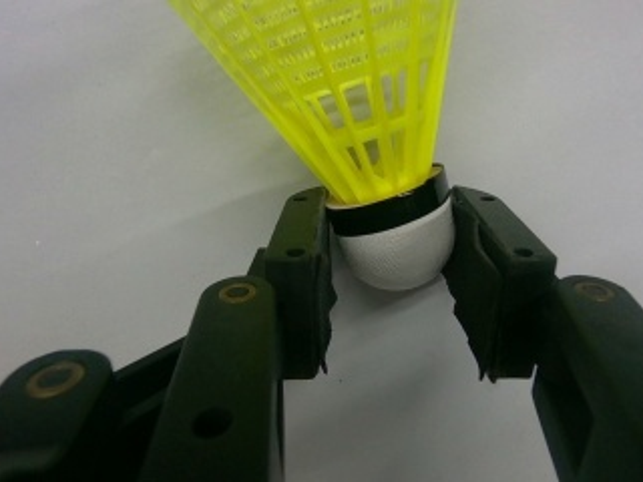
Query: Which is nearest the camera out of pixel x=372, y=89 and pixel x=193, y=244?
Result: pixel x=372, y=89
Query: how far is it pixel x=15, y=33 to pixel x=240, y=312
(in inches) Round it.
Result: 4 inches
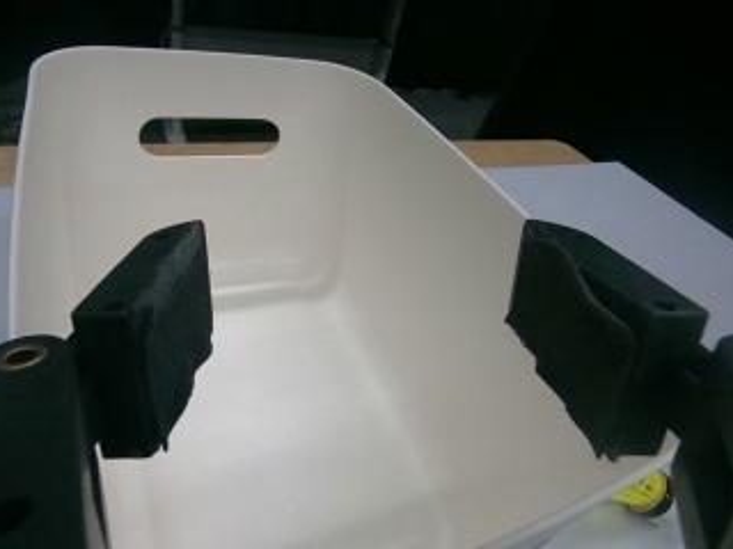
Query: Which is nearest the camera out of pixel x=216, y=62 and pixel x=686, y=339?
Result: pixel x=686, y=339
Query: how far is it pixel x=523, y=458 to pixel x=598, y=412
(in inches) Round it.
Result: 6 inches
